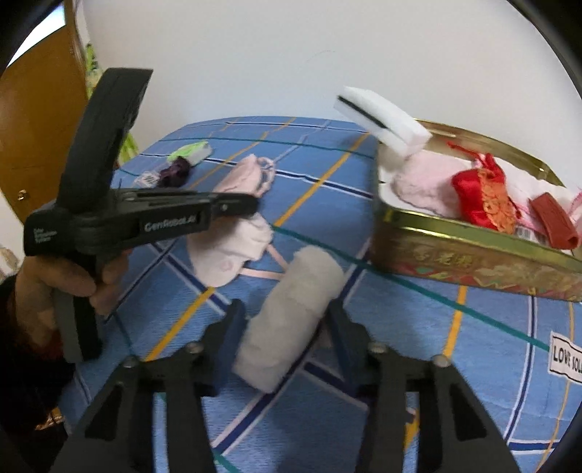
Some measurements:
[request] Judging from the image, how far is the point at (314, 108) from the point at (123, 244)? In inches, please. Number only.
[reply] 15.4
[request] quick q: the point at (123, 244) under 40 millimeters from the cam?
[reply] No
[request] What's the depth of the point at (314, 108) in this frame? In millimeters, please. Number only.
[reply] 352
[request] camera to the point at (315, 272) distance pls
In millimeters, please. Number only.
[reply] 120
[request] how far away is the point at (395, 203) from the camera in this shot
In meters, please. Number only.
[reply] 0.176
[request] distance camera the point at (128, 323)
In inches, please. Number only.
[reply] 5.9
